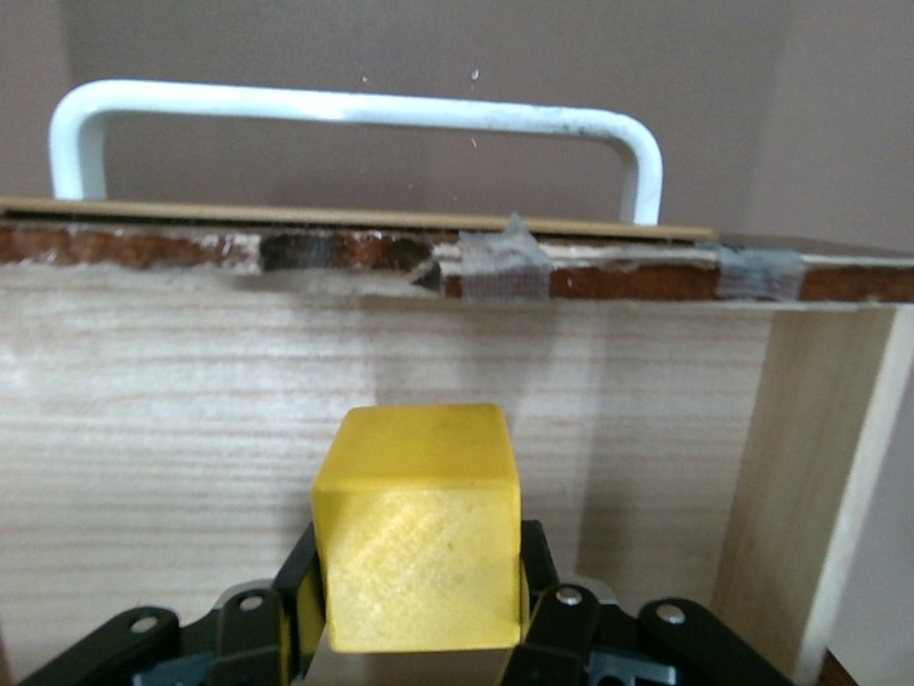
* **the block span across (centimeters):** 5
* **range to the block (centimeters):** 13
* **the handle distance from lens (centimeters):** 15
